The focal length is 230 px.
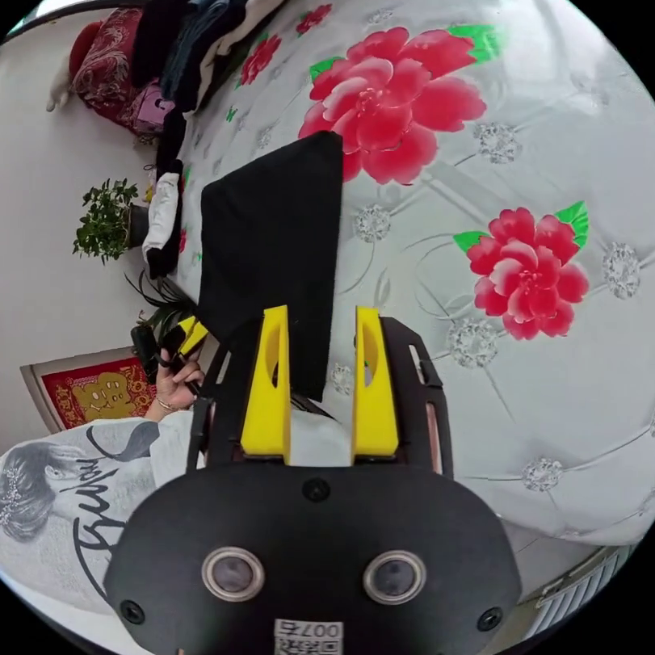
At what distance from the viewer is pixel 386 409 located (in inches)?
2.79

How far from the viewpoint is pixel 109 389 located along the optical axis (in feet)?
4.383

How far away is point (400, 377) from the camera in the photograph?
0.081 meters

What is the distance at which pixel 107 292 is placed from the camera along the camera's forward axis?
3.334 feet

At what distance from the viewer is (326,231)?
21.7 centimetres

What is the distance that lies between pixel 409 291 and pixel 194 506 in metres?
0.186

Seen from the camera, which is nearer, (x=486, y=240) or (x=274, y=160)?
(x=486, y=240)

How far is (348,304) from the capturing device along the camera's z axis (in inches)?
8.74

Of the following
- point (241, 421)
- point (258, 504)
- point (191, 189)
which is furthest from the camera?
point (191, 189)

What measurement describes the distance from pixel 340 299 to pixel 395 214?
3.78 inches

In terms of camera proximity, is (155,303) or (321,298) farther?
(155,303)

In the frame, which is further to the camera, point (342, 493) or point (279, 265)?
point (279, 265)

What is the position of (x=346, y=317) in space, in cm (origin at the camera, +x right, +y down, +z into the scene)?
(1.9, -1.0, 22.6)

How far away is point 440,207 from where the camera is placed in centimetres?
14.8

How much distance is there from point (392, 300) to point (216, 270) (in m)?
0.309

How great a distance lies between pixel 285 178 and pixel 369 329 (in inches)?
8.76

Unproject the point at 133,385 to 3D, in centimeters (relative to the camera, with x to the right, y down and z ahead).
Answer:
(-166.2, 52.9, 149.2)

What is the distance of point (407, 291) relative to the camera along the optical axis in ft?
0.592

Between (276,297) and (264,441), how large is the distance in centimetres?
22.5

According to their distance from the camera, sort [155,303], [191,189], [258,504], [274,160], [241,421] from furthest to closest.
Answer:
[155,303] > [191,189] > [274,160] > [241,421] > [258,504]

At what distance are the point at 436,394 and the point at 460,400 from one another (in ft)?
0.371

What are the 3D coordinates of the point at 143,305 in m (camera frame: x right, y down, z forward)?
(-1.227, -0.135, 1.209)

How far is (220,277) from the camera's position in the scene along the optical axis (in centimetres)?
35.1
